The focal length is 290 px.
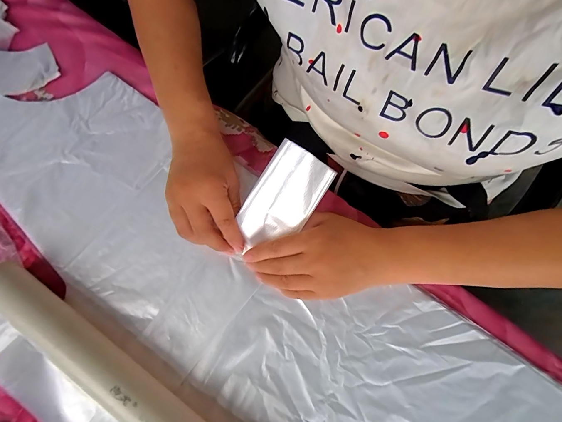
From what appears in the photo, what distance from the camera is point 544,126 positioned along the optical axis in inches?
7.18

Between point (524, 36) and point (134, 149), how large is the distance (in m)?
0.359

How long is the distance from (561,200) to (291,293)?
38.4cm

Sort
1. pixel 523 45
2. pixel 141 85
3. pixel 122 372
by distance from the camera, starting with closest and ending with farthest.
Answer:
pixel 523 45
pixel 122 372
pixel 141 85

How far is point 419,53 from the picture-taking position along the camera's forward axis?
199 millimetres

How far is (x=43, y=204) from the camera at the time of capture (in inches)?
12.65

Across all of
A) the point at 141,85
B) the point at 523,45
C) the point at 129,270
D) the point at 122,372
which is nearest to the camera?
the point at 523,45

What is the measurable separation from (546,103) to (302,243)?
0.189 m

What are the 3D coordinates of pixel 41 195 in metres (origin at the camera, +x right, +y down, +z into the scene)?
(-0.268, -0.017, 0.324)

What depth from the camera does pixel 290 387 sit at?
27.6 centimetres

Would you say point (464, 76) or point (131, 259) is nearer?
point (464, 76)

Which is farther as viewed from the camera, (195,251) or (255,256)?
(195,251)

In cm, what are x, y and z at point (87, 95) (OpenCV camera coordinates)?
(-23.8, -14.2, 35.6)

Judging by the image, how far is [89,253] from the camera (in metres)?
0.307

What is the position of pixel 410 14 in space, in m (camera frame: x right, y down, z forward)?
(0.085, -0.130, 0.191)

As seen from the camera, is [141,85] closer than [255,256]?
No

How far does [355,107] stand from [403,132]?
4.4 centimetres

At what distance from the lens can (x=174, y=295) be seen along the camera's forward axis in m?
0.299

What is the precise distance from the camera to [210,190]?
10.21 inches

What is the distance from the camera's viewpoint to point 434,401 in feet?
0.894

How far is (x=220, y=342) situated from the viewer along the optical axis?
0.286 meters

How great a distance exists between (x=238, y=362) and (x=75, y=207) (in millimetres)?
243

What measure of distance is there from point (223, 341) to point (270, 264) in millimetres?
93
